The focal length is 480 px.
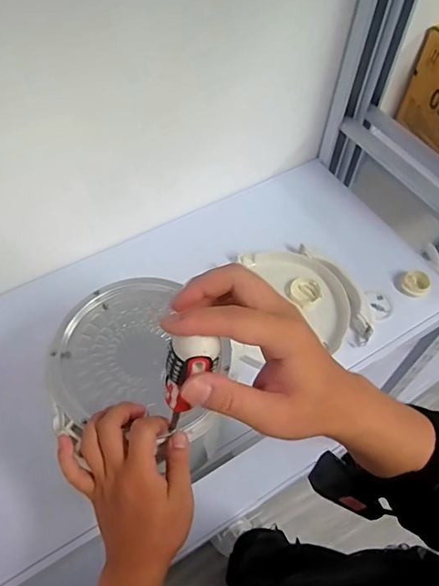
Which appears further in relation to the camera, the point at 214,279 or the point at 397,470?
the point at 397,470

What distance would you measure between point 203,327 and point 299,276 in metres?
0.546

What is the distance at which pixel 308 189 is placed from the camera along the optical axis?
961 mm

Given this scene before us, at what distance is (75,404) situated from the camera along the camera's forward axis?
0.479 m

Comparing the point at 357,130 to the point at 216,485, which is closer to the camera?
the point at 357,130

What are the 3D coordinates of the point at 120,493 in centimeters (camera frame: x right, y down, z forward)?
(-8.9, 17.9, 42.2)

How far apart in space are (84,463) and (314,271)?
503 millimetres

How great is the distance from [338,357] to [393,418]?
15.85 inches

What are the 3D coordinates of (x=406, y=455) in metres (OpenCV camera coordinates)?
(0.139, 0.121, 0.353)

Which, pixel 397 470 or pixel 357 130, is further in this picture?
pixel 357 130

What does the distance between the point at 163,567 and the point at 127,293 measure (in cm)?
29.0

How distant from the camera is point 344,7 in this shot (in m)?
0.764

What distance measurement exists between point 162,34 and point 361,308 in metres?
0.544

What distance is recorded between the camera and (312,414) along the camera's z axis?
0.308 metres

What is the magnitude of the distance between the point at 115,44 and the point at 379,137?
519 mm

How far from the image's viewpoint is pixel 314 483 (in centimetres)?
40.8

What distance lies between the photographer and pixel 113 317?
1.768ft

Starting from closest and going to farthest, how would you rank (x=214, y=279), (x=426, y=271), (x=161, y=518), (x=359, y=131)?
(x=214, y=279) < (x=161, y=518) < (x=426, y=271) < (x=359, y=131)

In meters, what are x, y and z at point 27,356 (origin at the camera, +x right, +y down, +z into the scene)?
(-0.303, 0.100, 0.743)

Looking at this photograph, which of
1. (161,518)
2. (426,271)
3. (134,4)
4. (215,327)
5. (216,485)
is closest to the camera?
(215,327)

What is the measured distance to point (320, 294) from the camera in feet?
2.627

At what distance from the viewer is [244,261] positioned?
0.818m

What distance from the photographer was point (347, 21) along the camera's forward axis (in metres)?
0.781
